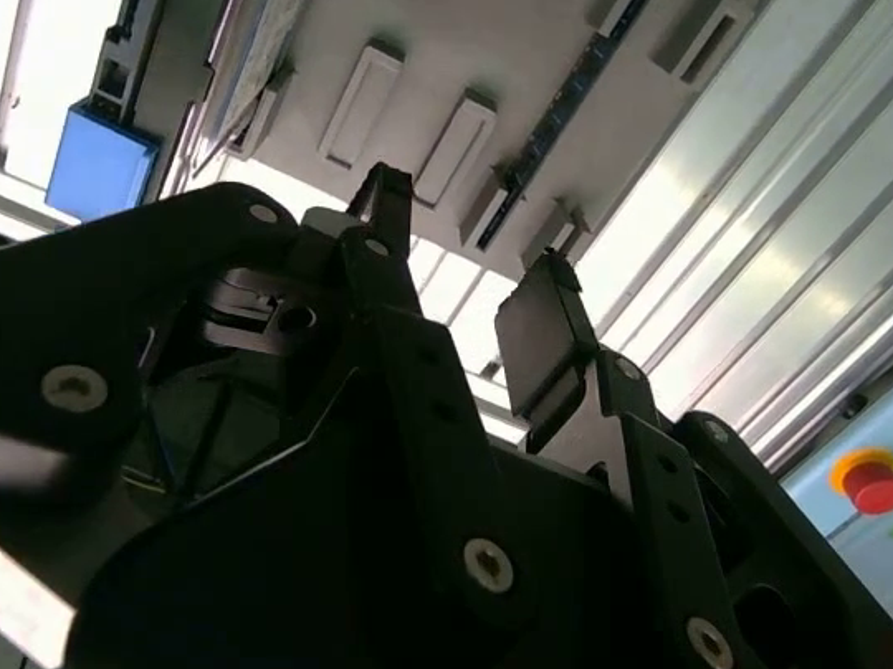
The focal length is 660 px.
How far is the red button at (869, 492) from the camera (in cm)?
36.2
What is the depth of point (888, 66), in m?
0.29
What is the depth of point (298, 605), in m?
0.06
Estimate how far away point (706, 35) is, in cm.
25.8
